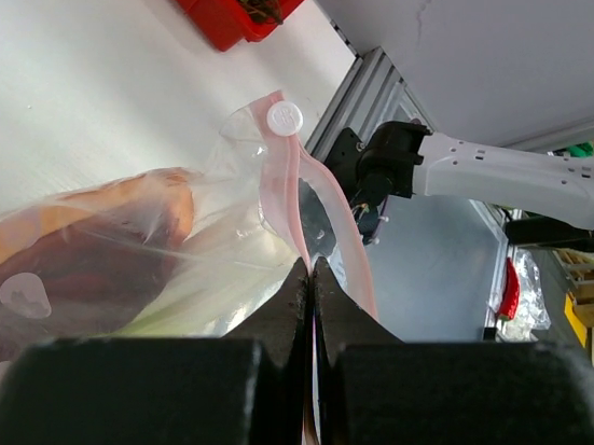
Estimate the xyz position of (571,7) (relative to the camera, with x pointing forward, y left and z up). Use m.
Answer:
(0.572, -0.392, 0.307)

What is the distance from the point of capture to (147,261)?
27.6 centimetres

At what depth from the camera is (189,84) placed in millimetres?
476

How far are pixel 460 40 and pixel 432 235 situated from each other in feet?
1.096

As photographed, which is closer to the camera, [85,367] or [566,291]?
[85,367]

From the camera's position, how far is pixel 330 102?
0.634 metres

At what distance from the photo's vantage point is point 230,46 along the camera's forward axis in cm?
49.7

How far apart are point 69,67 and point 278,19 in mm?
224

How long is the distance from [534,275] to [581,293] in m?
3.173

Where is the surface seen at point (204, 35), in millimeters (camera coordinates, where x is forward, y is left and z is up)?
(501, 110, 224)

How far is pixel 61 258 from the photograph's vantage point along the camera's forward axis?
28.9 cm

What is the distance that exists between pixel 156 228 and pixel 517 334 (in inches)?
41.90

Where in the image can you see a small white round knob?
[285,117]

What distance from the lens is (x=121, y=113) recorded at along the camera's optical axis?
419mm

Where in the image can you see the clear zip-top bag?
(183,246)

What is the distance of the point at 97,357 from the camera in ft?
0.113

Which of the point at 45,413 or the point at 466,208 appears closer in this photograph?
the point at 45,413

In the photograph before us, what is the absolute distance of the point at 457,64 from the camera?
27.86 inches
